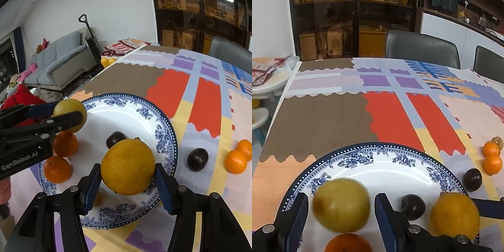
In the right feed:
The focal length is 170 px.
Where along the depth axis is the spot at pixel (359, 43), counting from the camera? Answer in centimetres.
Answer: 110.2 centimetres
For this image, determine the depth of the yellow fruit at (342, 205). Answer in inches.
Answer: 3.8 inches
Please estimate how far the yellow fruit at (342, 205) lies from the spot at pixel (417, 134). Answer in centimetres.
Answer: 20.0 centimetres
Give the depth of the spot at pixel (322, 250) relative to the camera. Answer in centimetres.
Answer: 11.9 centimetres
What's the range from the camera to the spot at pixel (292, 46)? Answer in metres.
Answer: 0.997 metres
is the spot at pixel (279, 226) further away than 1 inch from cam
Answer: Yes
